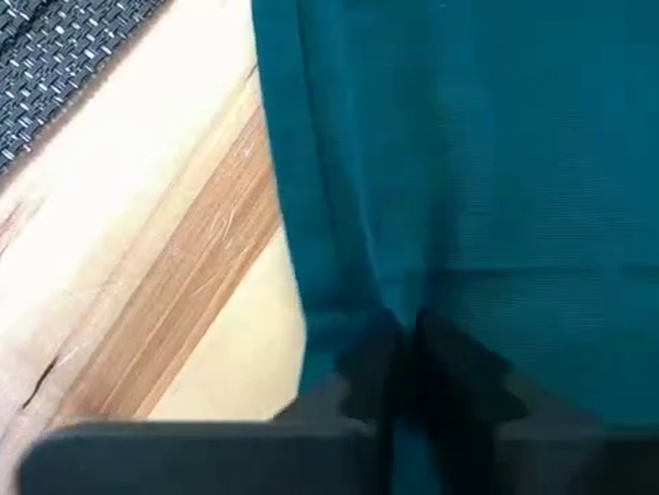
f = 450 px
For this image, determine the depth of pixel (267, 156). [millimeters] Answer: 123 mm
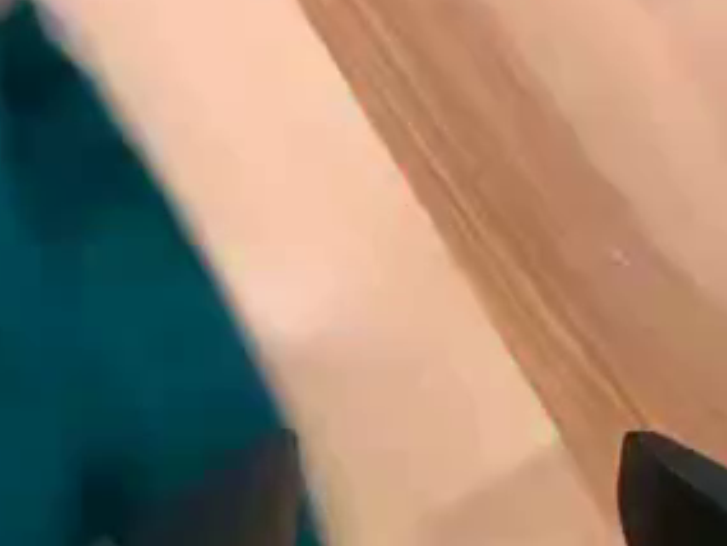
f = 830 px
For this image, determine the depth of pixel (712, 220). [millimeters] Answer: 127 mm
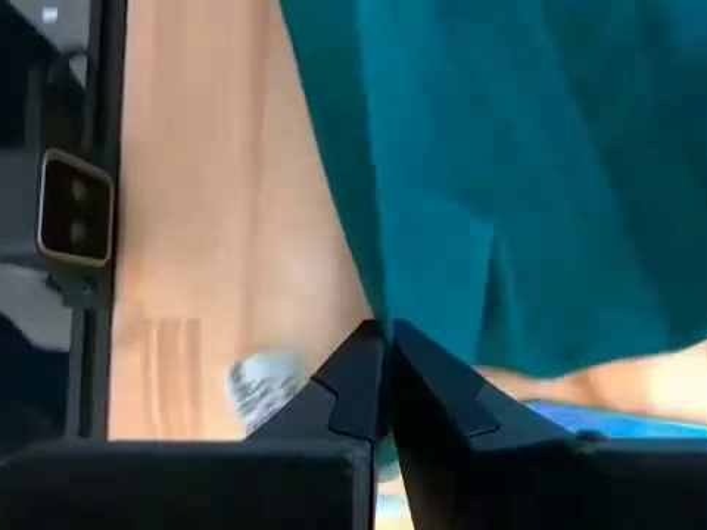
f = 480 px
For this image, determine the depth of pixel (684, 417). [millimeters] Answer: 209 mm
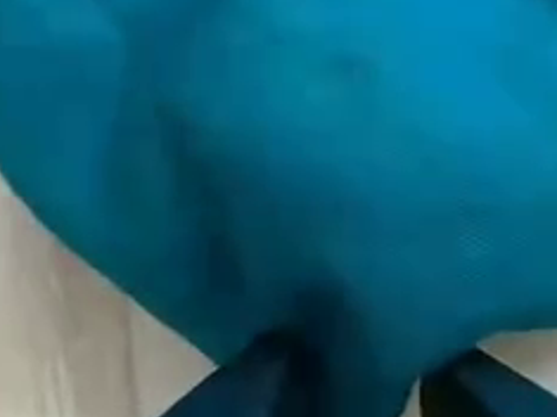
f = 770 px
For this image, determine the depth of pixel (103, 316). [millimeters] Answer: 145 mm
